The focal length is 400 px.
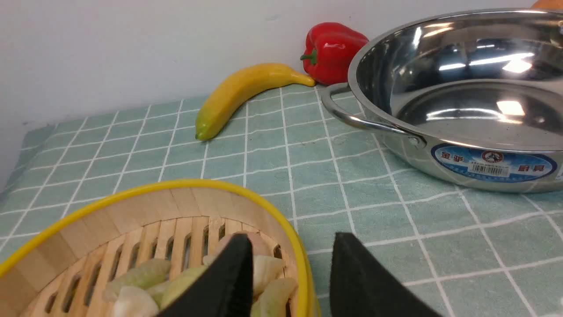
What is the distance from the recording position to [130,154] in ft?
1.490

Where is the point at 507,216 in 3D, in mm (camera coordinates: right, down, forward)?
(164, 39, 295)

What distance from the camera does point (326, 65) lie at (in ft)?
1.561

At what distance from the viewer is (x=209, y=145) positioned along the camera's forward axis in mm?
442

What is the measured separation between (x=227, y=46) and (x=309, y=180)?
0.804ft

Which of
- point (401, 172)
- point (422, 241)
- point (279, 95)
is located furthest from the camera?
point (279, 95)

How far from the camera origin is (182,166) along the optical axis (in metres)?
0.418

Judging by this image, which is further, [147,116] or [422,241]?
[147,116]

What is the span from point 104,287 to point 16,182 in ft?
0.792

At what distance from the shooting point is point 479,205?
30.8 cm

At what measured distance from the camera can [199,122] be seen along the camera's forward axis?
44.4cm

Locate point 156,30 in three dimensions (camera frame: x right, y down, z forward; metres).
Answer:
(-0.159, -0.165, 0.493)

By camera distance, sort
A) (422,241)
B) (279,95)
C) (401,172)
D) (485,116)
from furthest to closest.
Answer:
(279,95), (485,116), (401,172), (422,241)

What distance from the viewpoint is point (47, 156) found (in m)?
0.478

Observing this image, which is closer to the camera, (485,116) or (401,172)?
(401,172)

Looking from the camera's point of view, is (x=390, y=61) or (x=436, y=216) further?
(x=390, y=61)

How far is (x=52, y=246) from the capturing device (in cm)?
29.1

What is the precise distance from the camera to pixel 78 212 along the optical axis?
0.307 metres

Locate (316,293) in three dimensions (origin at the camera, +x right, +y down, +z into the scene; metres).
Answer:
(0.021, 0.088, 0.271)

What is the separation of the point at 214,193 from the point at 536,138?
0.295 m

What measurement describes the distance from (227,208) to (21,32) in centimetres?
36.9

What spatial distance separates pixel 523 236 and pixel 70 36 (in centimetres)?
52.1
